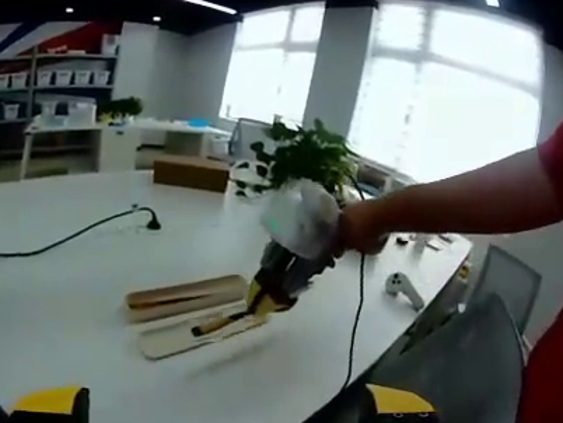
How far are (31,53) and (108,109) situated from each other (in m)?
2.983

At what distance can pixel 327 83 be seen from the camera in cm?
310.9

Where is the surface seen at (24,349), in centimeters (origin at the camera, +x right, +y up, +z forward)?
(-36.0, -18.5, 26.6)

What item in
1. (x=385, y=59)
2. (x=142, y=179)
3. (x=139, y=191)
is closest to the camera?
(x=139, y=191)

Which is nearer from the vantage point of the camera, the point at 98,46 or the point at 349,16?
the point at 349,16

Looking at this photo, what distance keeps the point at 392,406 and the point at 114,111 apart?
3864 millimetres

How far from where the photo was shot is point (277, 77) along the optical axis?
149.77 inches

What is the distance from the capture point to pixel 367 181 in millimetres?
2244

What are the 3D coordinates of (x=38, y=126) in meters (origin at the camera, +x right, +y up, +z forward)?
(-2.548, 1.058, 2.330)

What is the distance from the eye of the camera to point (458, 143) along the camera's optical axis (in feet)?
7.188

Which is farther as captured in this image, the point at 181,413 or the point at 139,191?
the point at 139,191

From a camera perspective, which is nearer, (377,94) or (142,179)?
(142,179)

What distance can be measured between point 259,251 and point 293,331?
11.81 inches

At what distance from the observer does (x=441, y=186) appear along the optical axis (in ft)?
1.046

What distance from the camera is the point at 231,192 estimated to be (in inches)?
47.24

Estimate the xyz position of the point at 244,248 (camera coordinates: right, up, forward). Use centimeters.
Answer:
(-9.6, -9.5, 75.7)

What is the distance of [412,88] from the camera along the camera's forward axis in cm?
245.3

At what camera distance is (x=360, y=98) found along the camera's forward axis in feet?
9.323

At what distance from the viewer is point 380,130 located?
2747 millimetres

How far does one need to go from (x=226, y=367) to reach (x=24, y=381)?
0.964ft

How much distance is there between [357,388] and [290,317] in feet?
0.614

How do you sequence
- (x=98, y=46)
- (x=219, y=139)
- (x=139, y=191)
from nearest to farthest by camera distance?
(x=139, y=191)
(x=219, y=139)
(x=98, y=46)

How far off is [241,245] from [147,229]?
0.830 feet
